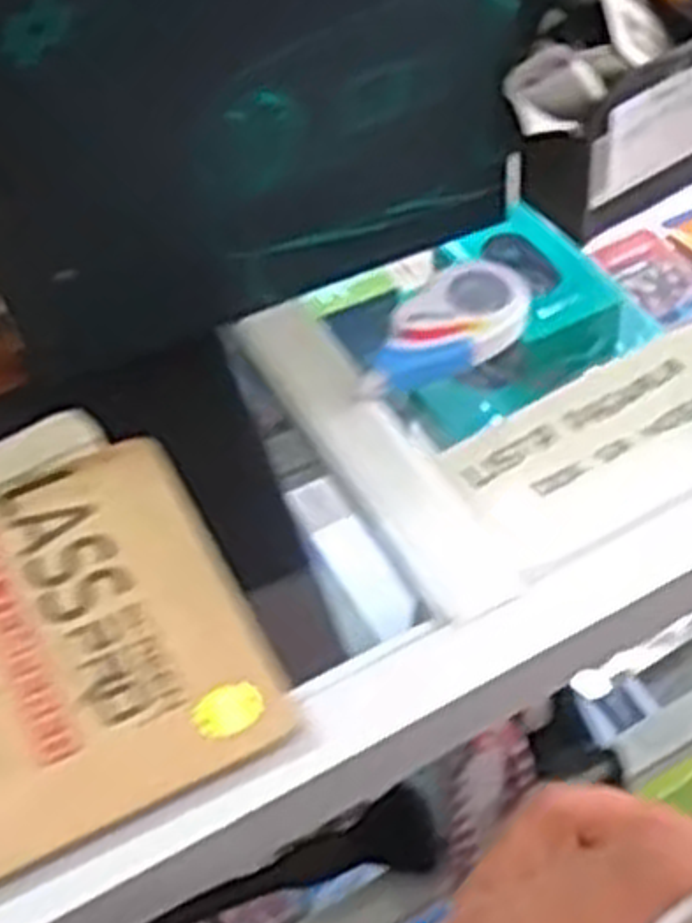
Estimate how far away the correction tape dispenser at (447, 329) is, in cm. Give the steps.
Opposite edges: (364, 375), (529, 319)
True size ≈ 7.8 cm
Size in the image = sqrt((529 - 364)^2 + (375 - 319)^2) = 174 px
Focal length ≈ 1290 px
Distance from the camera = focal length * true size / size in the image = 1290 * 7.8 / 174 = 57.8 cm
